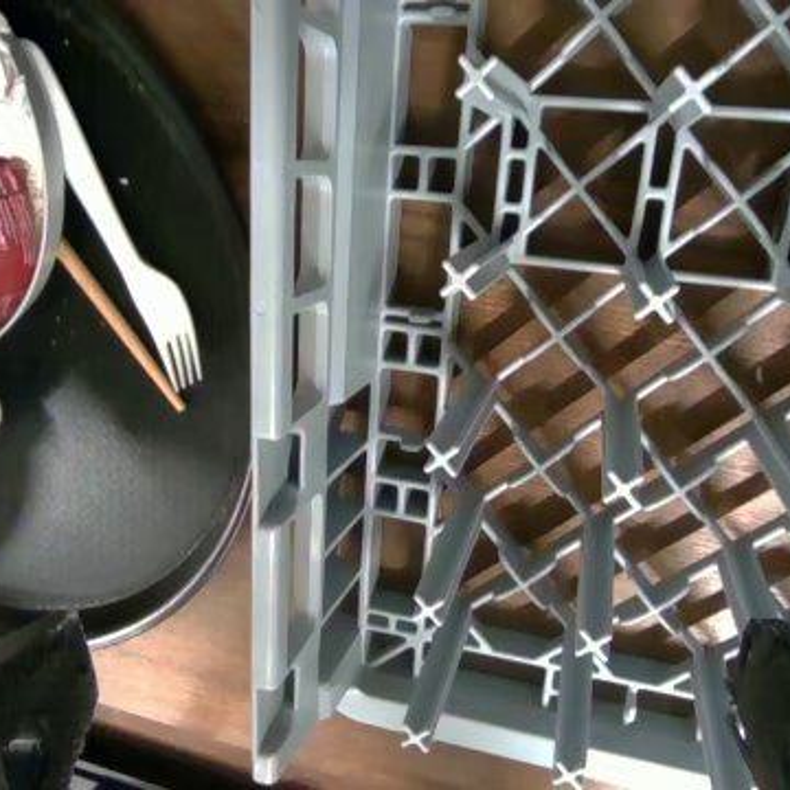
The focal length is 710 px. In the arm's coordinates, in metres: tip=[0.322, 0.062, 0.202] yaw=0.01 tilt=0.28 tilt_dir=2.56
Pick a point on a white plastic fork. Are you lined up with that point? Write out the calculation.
White plastic fork: pixel (154, 295)
Where the gripper would land: (535, 357)
Gap right in the picture ~ -0.170 m
Gap up in the picture ~ 0.017 m
Picture right, in the arm's axes = (cos(yaw), sin(yaw)) = (cos(0.01), sin(0.01)) = (1.000, 0.010)
Picture up, in the arm's axes = (-sin(yaw), cos(yaw)) = (-0.010, 1.000)
Move = gap right * picture right + gap up * picture up = -0.170 * (1.000, 0.010) + 0.017 * (-0.010, 1.000) = (-0.170, 0.015) m
Target = tip + move = (0.322, 0.062) + (-0.170, 0.015) = (0.152, 0.077) m
Length of the move = sqrt((-0.170)**2 + 0.015**2) = 0.171 m
Lined up (within 0.02 m)? 0.171 >= 0.02, so no
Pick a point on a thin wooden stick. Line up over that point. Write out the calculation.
Thin wooden stick: pixel (73, 262)
Where the gripper would land: (535, 357)
Gap right in the picture ~ -0.211 m
Gap up in the picture ~ 0.030 m
Picture right, in the arm's axes = (cos(yaw), sin(yaw)) = (cos(0.01), sin(0.01)) = (1.000, 0.010)
Picture up, in the arm's axes = (-sin(yaw), cos(yaw)) = (-0.010, 1.000)
Move = gap right * picture right + gap up * picture up = -0.211 * (1.000, 0.010) + 0.030 * (-0.010, 1.000) = (-0.211, 0.028) m
Target = tip + move = (0.322, 0.062) + (-0.211, 0.028) = (0.111, 0.090) m
Length of the move = sqrt((-0.211)**2 + 0.028**2) = 0.213 m
Lined up before moving (within 0.02 m)? 0.213 >= 0.02, so no
